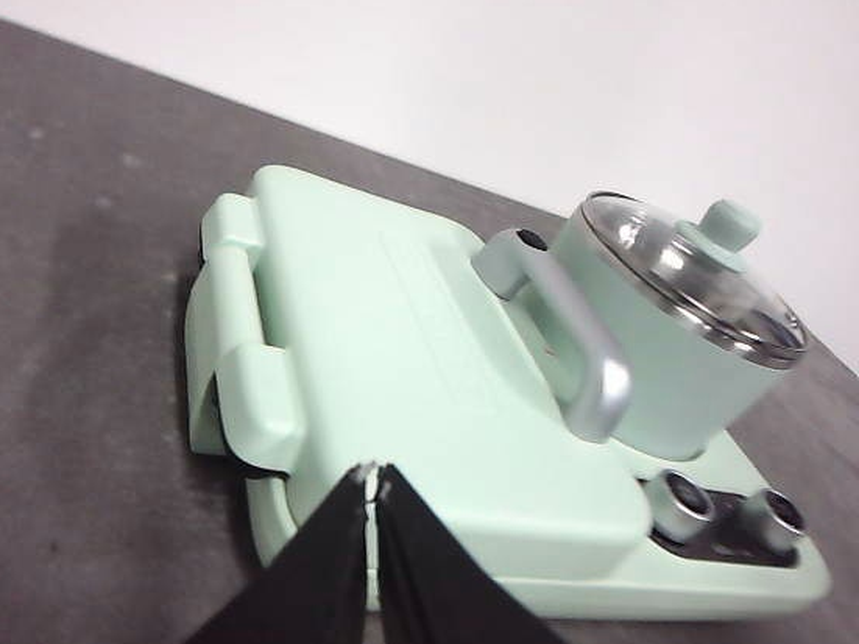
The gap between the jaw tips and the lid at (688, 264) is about 358 mm.
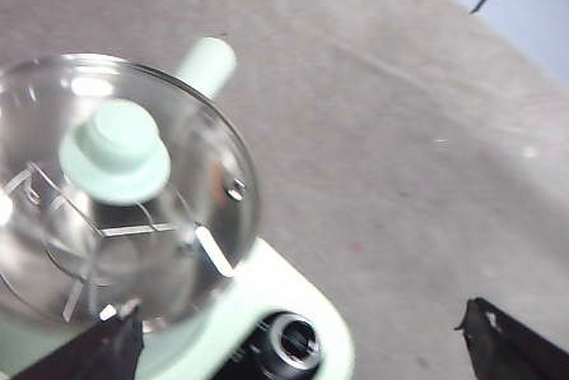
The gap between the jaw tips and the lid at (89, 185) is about 174 mm.
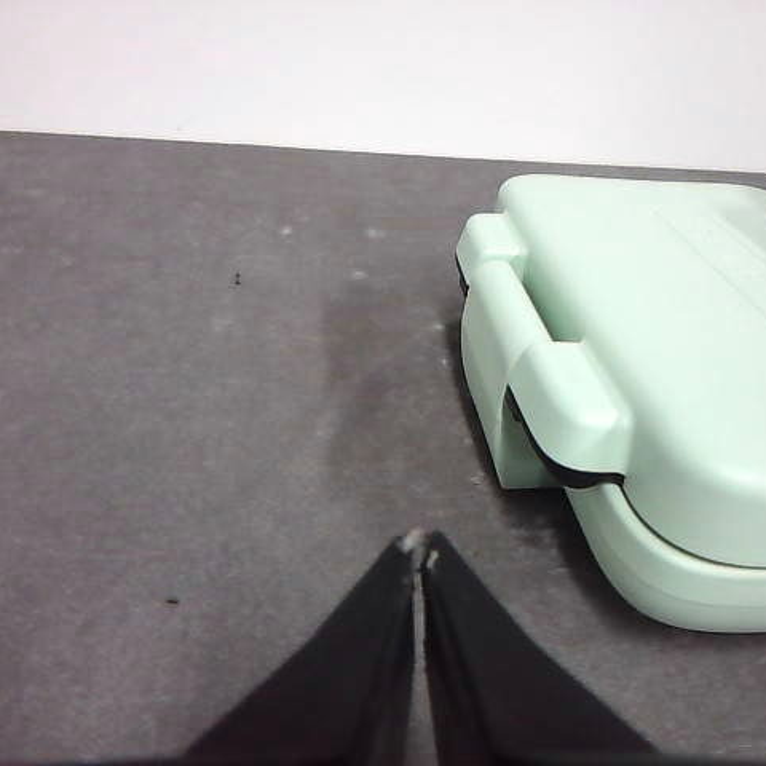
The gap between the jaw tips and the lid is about 168 mm.
